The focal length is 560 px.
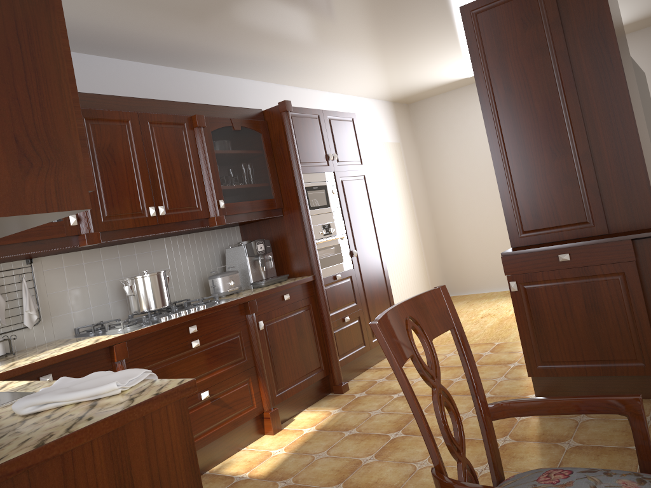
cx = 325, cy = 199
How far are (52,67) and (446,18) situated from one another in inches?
134

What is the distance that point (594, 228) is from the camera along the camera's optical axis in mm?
2889

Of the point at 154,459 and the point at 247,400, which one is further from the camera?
the point at 247,400

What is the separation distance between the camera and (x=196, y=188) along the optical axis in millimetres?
3345

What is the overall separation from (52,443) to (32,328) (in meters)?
2.05

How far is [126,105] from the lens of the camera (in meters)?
3.07

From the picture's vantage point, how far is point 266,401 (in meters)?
3.27

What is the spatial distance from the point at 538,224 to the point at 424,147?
405cm

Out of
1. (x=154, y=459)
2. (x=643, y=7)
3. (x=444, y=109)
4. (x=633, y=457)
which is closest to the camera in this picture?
(x=154, y=459)

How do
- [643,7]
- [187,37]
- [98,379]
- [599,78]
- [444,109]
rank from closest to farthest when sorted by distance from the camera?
[98,379]
[599,78]
[187,37]
[643,7]
[444,109]

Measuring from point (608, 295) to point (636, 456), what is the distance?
2.52ft

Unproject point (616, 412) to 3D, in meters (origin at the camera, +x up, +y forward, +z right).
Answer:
(-0.41, 1.07, 0.55)

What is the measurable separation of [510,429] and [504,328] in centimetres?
216

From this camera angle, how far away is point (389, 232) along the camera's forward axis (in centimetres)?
607

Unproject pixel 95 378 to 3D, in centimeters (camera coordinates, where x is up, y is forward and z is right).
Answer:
(-46, 145, -59)

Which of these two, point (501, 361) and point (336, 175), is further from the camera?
point (336, 175)

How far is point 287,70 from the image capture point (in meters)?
4.62

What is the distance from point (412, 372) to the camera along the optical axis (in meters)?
3.94

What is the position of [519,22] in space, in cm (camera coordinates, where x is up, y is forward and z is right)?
(95, 303, 105)

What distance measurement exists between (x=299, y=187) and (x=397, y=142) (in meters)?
3.02

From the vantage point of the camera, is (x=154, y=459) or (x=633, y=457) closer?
(x=154, y=459)

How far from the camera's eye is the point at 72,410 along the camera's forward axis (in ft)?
4.23

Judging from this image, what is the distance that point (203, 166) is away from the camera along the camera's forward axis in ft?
11.1
